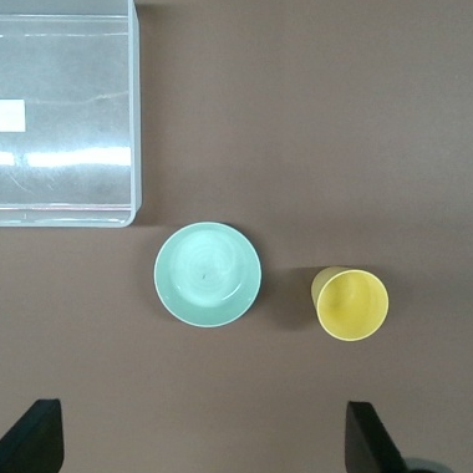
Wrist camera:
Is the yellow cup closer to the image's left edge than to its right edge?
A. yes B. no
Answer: B.
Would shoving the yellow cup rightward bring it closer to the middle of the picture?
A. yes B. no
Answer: B.
